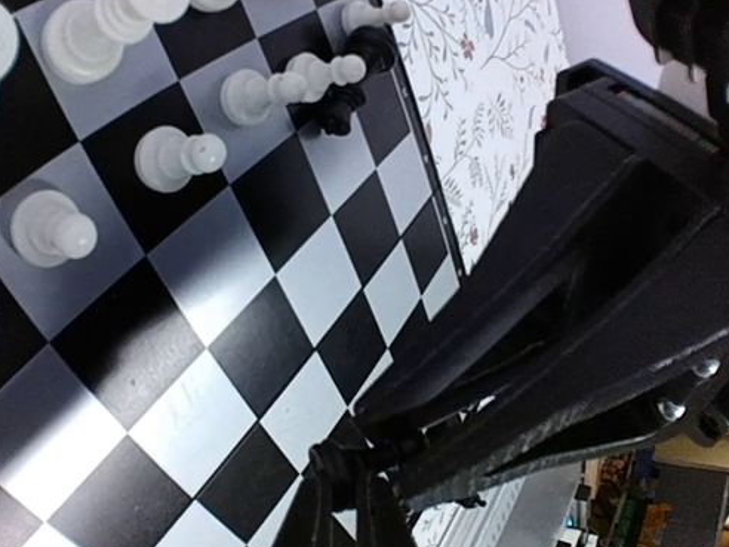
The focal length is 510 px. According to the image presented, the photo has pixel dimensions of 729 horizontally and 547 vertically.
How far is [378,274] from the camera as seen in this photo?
19.3 centimetres

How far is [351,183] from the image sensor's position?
176 millimetres

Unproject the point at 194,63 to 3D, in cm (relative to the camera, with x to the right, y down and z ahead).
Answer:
(-4.4, -5.4, 11.7)

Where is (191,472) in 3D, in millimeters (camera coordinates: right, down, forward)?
(-47, 56, 128)

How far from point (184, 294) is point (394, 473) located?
70 mm

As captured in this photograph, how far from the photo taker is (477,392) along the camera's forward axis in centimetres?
9.3

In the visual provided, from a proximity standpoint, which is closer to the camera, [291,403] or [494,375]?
[494,375]

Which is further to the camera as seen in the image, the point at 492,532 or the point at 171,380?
the point at 492,532

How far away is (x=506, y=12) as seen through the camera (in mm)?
335

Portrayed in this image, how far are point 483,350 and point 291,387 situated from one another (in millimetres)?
83

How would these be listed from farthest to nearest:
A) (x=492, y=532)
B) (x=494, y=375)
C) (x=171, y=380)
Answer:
1. (x=492, y=532)
2. (x=171, y=380)
3. (x=494, y=375)

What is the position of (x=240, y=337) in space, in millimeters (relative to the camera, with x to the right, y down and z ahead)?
(-35, 18, 140)

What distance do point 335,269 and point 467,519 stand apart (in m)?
0.27

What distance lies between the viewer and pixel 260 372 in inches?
5.80

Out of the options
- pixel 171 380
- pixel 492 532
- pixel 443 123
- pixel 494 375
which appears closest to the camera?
pixel 494 375

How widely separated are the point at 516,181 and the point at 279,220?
0.26 meters

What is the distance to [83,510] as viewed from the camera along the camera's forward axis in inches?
4.00

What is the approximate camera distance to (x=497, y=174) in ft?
1.08

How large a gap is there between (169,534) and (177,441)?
29 millimetres

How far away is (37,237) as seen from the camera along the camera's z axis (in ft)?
0.27

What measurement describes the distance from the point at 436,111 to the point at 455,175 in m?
0.04

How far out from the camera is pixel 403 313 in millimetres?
211

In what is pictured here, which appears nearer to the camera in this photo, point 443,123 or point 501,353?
point 501,353
